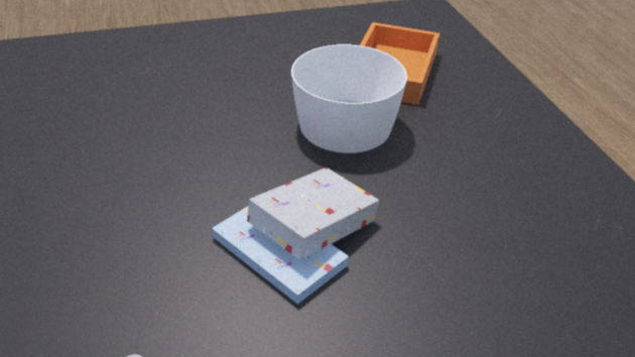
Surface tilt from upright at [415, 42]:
0 degrees
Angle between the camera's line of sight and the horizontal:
39 degrees
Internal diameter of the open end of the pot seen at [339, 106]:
0.147 m
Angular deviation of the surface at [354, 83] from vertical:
10 degrees
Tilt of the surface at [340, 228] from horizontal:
90 degrees
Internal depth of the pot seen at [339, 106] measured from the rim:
0.081 m
